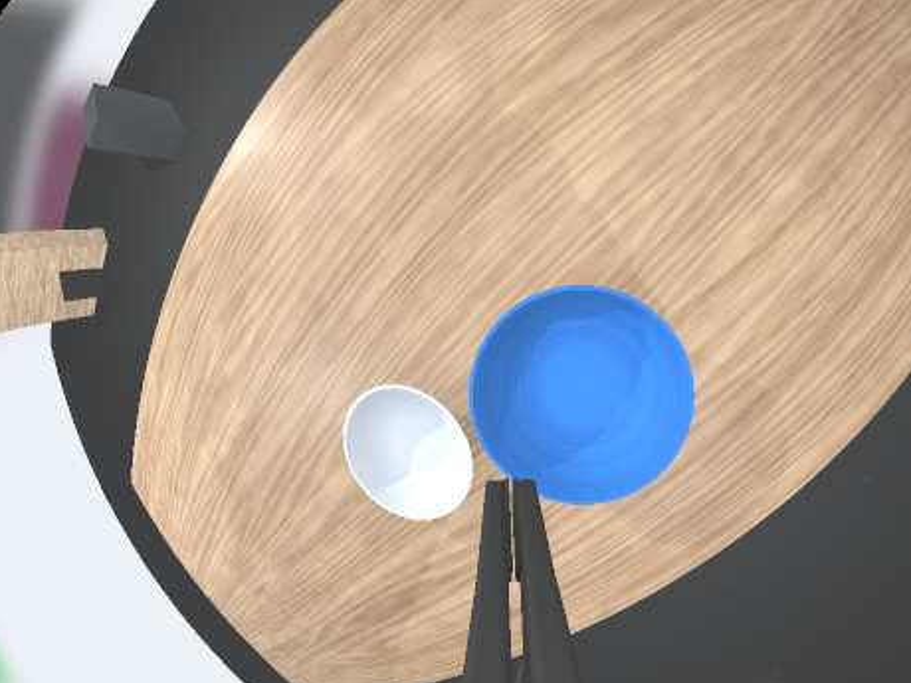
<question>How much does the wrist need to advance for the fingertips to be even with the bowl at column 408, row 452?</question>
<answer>Still 15.2 centimeters.</answer>
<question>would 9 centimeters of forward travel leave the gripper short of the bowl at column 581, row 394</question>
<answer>Yep.</answer>
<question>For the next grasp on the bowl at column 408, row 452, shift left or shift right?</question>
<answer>Pretty sure it's left.</answer>
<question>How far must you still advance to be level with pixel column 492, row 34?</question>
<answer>Pixel column 492, row 34 is 26.4 centimeters ahead.</answer>
